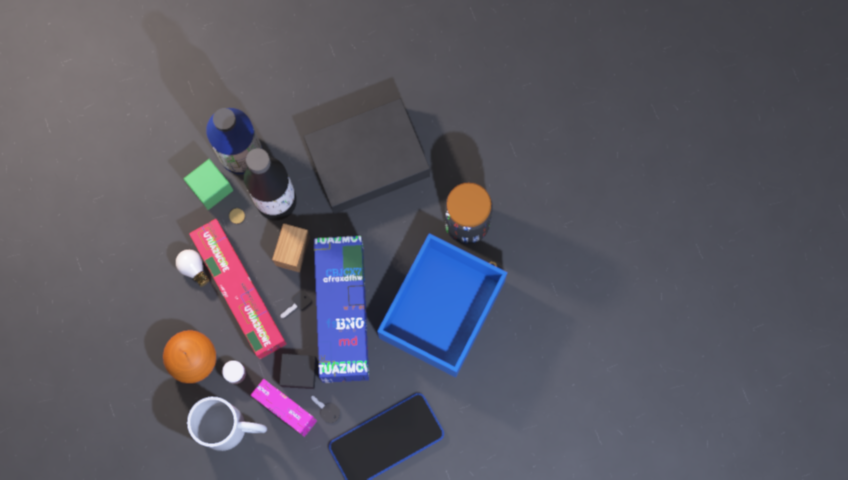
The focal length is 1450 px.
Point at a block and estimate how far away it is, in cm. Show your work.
Pixel: (291, 248)
Edge pixels: (285, 268), (297, 228)
Apparent span = sqrt((297 - 285)^2 + (268 - 228)^2) = 42 px
Actual span ≈ 6.0 cm
Distance = focal length * actual span / apparent span = 1450 * 6.0 / 42 = 207.1 cm
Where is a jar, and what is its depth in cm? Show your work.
Pixel: (468, 213)
Edge pixels: (445, 213), (491, 213)
Apparent span = 491 - 445 = 46 px
Actual span ≈ 6.4 cm
Distance = focal length * actual span / apparent span = 1450 * 6.4 / 46 = 201.7 cm
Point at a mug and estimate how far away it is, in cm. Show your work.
Pixel: (219, 424)
Edge pixels: (211, 447), (235, 409)
Apparent span = sqrt((235 - 211)^2 + (447 - 409)^2) = 45 px
Actual span ≈ 6.4 cm
Distance = focal length * actual span / apparent span = 1450 * 6.4 / 45 = 206.2 cm
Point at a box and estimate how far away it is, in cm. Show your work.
Pixel: (367, 156)
Edge pixels: (318, 175), (416, 136)
Apparent span = sqrt((416 - 318)^2 + (175 - 136)^2) = 105 px
Actual span ≈ 15.4 cm
Distance = focal length * actual span / apparent span = 1450 * 15.4 / 105 = 212.7 cm
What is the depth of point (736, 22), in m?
2.179
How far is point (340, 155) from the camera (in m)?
2.091
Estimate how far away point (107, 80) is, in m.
2.167
